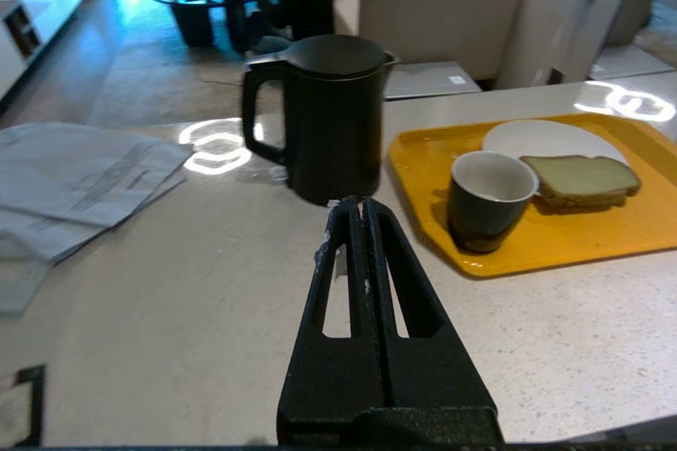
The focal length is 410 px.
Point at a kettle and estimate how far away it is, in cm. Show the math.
Position in the image: (328, 118)
Edges: (302, 198), (324, 34)
Apparent span = √((324 − 302)² + (198 − 34)²) = 165 px
Physical span ≈ 21.5 cm
Distance from the camera = focal length × physical span / apparent span = 410 × 21.5 / 165 = 53.4 cm
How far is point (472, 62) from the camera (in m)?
2.19
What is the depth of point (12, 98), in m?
2.50
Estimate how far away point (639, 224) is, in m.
0.53
